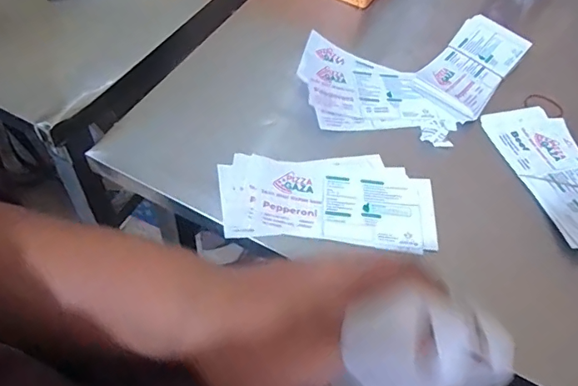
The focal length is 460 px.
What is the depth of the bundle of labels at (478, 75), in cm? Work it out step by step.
Endpoints: (499, 24), (437, 105)
Real span ≈ 11.1 cm
Apparent span = √((499 − 437)² + (105 − 24)²) = 102 px
Distance = focal length × real span ÷ apparent span = 460 × 11.1 ÷ 102 = 50.1 cm
